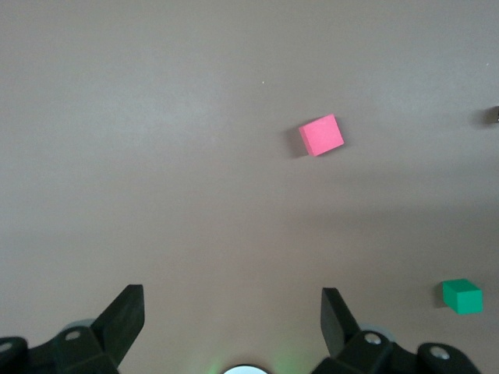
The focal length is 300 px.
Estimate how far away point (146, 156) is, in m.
0.629
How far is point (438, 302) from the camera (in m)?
0.666
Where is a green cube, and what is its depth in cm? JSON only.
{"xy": [461, 294], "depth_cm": 60.9}
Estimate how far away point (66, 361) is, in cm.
9.0
